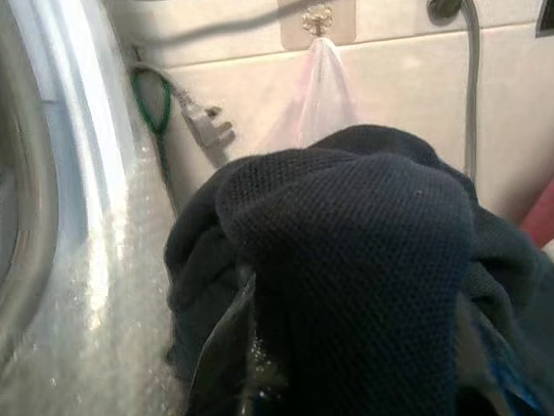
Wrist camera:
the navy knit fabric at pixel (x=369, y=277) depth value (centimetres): 6
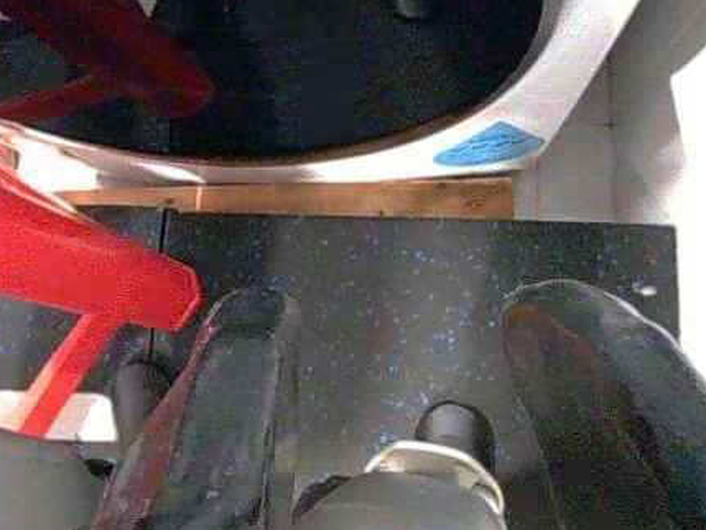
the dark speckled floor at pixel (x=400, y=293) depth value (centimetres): 63
